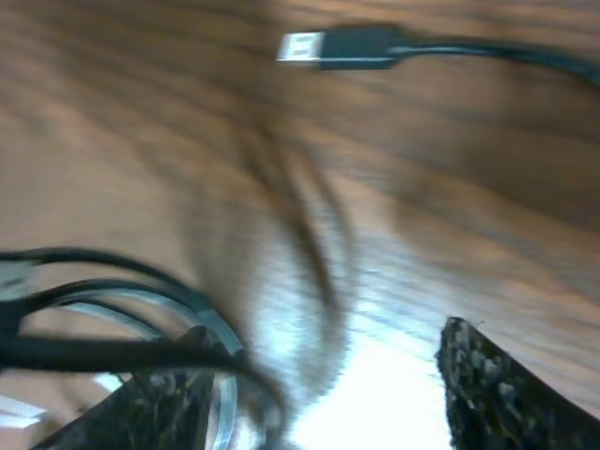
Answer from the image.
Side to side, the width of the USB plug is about 15 mm.
